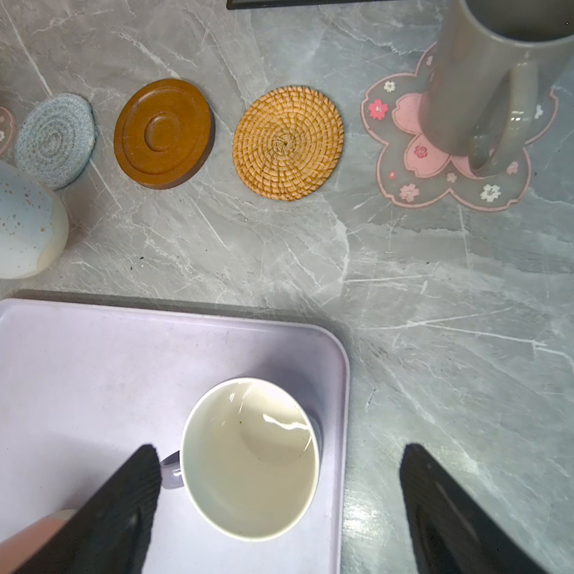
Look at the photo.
(1) Say whether the arm needs to shift left or right to align with the lavender cup @ (251, 458).
Solution: left
(2) Horizontal alignment with the blue-grey coaster @ (55, 139) requires moving which way, left or right?
Solution: left
(3) Tell me the sideways offset of the tray @ (37, 376) relative to the end effector. Measure in millimetres.
Solution: left by 244
(4) Along the approach axis only, how far from the fingertips to the tray @ (37, 376), in millimetres?
Solution: 195
(5) how much further does the gripper need to advance to be level with the blue-grey coaster @ (55, 139)
Measure in millimetres.
Solution: 333
(6) If we only count the gripper's forward direction, how far is the lavender cup @ (251, 458) from the fingertips, in millimetres?
Solution: 111
